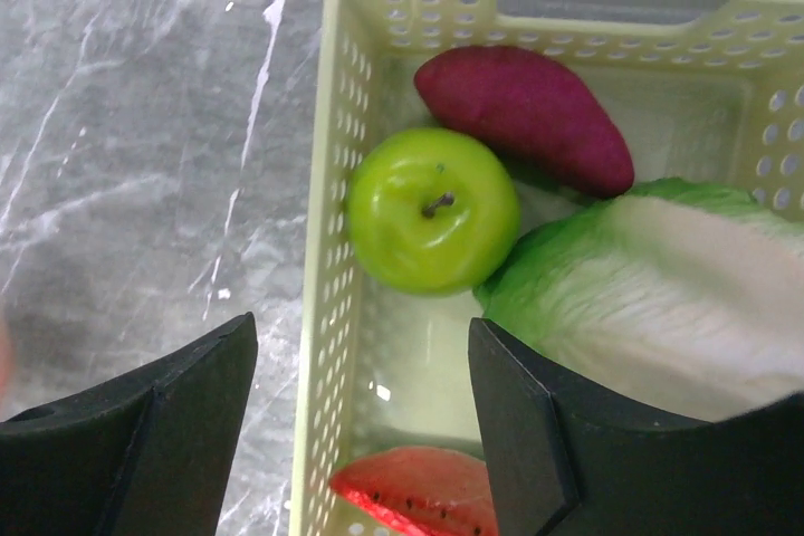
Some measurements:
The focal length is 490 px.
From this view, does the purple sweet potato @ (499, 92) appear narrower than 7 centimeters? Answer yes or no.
yes
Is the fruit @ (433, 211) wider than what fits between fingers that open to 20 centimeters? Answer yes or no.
no
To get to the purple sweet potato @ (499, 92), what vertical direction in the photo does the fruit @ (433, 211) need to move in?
up
